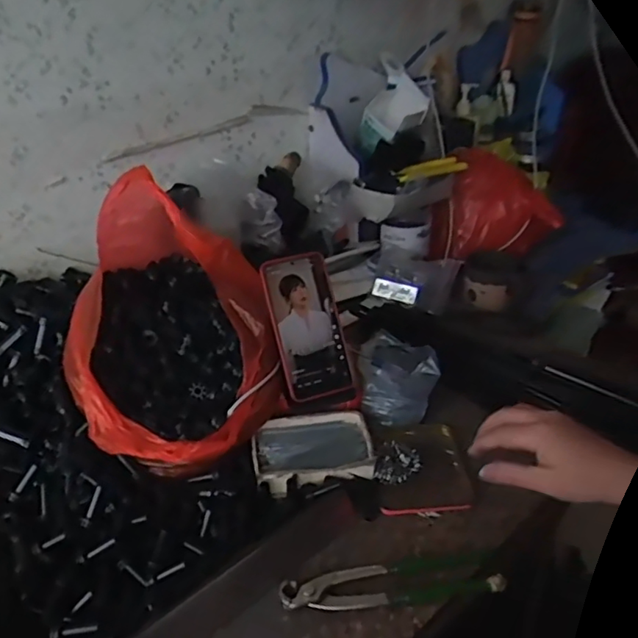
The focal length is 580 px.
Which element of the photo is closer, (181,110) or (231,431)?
(231,431)

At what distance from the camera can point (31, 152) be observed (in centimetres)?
75.3

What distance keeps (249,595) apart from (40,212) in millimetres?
575

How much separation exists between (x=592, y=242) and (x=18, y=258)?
1095mm

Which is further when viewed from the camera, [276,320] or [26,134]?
[26,134]

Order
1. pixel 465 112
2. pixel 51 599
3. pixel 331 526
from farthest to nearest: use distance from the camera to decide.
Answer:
pixel 465 112 > pixel 331 526 > pixel 51 599

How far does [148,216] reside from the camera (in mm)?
679

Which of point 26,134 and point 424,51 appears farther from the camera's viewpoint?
point 424,51

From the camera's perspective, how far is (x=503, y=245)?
3.629ft

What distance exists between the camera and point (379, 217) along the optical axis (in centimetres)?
98.6

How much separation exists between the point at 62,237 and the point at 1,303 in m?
0.15

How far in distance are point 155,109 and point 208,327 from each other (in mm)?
395

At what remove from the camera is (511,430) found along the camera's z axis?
49.4 cm

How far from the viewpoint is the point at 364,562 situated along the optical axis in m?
0.56

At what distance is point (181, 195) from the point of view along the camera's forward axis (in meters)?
0.79

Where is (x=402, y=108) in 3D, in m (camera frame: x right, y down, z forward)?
(0.149, -0.377, 1.037)

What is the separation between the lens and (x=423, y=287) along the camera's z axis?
915 millimetres

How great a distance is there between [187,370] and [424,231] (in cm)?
56.1

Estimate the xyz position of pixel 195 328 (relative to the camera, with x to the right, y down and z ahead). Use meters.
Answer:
(-0.139, 0.011, 0.651)

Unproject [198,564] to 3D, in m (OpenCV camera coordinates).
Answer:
(-0.112, 0.230, 0.541)

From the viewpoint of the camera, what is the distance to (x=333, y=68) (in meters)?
1.01

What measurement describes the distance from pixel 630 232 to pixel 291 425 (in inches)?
38.14

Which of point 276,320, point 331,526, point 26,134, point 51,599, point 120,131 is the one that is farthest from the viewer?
point 120,131
